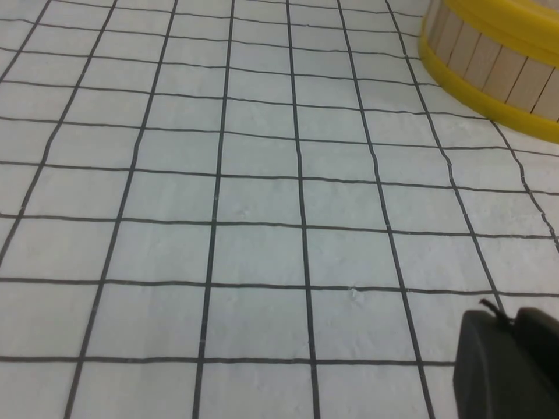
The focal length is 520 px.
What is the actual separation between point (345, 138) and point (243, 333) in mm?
160

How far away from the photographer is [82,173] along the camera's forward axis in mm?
296

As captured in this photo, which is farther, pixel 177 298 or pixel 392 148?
pixel 392 148

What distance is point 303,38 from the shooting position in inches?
17.05

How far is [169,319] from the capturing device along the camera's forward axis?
0.772 feet

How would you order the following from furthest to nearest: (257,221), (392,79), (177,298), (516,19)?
(392,79) → (516,19) → (257,221) → (177,298)

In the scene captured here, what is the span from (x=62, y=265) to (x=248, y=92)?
0.586ft

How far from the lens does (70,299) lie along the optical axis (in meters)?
0.24

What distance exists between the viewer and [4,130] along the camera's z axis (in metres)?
0.32

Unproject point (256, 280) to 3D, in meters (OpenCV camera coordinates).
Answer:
(-0.011, 0.035, 0.255)

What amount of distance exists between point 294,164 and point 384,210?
62mm

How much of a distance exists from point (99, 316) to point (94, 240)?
0.05 m

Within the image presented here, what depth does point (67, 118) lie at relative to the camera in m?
0.33

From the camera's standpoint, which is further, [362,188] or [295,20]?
[295,20]

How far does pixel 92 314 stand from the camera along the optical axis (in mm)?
234

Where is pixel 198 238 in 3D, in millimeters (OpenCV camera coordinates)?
(-41, 15, 270)

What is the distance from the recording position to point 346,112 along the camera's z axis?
36.5 cm

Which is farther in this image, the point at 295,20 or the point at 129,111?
the point at 295,20

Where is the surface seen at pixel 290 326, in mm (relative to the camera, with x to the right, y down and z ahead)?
(5, 53, 239)

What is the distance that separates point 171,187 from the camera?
0.967 ft

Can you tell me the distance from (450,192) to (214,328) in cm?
16.7

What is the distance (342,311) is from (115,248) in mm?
114

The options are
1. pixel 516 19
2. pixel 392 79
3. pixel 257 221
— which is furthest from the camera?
pixel 392 79
